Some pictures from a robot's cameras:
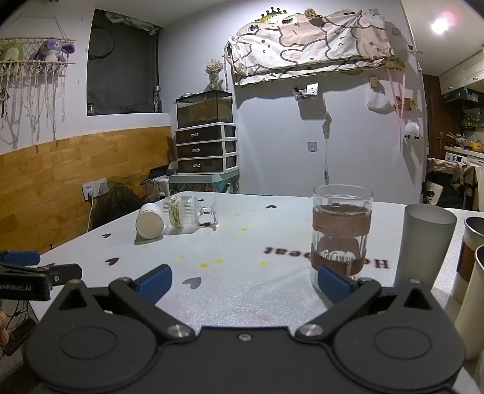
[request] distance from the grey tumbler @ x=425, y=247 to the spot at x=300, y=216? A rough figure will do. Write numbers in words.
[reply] Three hundred forty-three millimetres
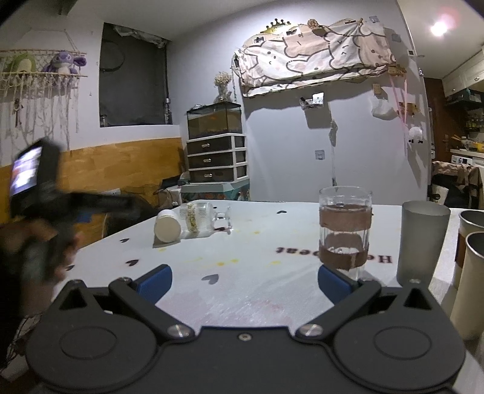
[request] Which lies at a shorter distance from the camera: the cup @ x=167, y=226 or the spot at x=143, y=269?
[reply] The spot at x=143, y=269
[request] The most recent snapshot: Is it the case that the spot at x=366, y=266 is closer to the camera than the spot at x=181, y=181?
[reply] Yes
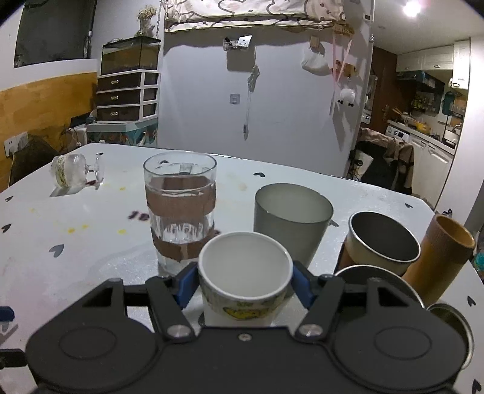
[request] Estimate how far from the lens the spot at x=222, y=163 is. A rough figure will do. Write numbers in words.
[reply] Five hundred fifty-three millimetres
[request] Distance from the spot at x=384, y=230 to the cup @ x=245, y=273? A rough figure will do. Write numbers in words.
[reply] One hundred sixty millimetres
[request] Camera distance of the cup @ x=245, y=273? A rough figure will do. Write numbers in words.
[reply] One hundred fifty-one millimetres
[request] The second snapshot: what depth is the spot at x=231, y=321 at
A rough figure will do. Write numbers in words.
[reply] Two hundred thirty-five millimetres
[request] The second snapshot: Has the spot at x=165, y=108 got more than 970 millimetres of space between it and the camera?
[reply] Yes
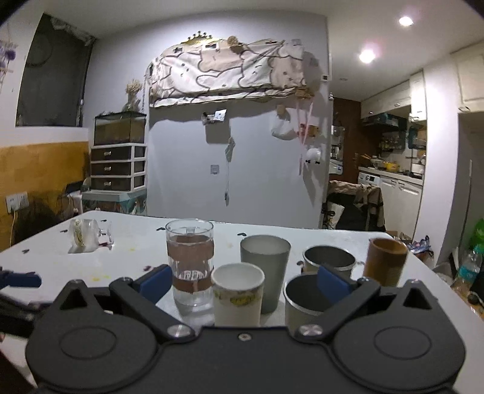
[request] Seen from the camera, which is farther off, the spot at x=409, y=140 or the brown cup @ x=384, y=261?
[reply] The spot at x=409, y=140
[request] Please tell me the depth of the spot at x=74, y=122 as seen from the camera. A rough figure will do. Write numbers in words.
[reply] One thousand one hundred fifty-five millimetres
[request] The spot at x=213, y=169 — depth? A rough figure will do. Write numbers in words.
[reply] One thousand two hundred sixty-six millimetres
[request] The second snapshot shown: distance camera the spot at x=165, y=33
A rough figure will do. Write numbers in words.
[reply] One thousand two hundred forty-one millimetres
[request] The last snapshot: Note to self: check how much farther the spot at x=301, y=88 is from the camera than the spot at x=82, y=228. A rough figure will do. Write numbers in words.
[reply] Six hundred eight millimetres
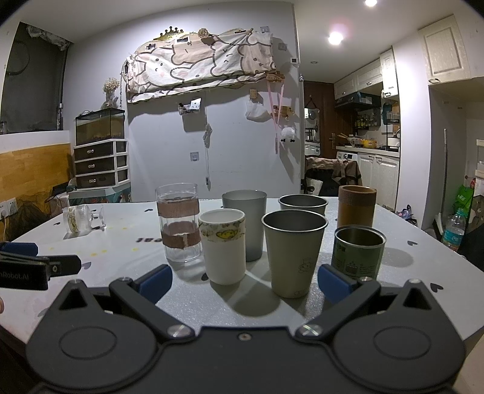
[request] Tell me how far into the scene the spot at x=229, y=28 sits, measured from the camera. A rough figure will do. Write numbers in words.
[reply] One thousand forty-one millimetres
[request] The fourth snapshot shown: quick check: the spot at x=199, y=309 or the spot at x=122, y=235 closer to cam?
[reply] The spot at x=199, y=309
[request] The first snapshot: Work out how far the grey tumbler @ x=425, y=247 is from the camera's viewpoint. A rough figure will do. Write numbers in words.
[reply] One hundred eighty-three millimetres
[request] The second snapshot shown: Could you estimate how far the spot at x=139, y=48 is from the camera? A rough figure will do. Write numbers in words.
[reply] One thousand one hundred seventy-seven millimetres
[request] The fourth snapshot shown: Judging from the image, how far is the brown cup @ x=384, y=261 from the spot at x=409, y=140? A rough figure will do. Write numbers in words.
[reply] Two thousand seven hundred fifty-four millimetres
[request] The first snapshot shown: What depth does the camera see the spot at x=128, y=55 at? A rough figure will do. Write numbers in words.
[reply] One thousand ninety-two millimetres
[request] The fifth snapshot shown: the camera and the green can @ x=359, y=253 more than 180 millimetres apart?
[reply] Yes
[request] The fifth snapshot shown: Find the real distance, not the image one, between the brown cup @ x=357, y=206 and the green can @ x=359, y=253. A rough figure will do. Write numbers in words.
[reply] One hundred twenty-one millimetres
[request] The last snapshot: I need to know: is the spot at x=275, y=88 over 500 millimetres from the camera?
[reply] Yes
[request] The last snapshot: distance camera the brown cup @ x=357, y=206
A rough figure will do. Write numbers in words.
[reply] Three hundred thirty-one millimetres
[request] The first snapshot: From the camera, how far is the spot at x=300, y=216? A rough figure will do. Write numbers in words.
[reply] Five hundred nineteen millimetres
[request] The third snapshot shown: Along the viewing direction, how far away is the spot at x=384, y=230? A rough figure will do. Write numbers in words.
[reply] Two hundred eight millimetres
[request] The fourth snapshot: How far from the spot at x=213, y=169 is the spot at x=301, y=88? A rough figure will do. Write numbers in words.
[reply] Six hundred seventy-two millimetres
